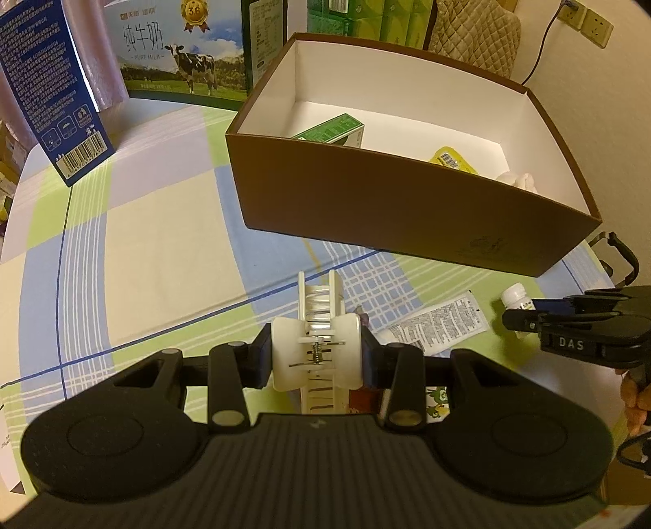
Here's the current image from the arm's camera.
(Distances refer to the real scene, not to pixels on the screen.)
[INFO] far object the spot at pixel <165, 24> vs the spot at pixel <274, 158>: The spot at pixel <165, 24>.
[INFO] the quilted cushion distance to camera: 0.51 m.
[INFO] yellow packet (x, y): <454, 160>
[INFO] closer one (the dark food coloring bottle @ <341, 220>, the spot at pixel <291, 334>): Not visible.
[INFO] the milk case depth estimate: 0.32 m.
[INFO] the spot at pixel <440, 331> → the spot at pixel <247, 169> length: 0.21 m.
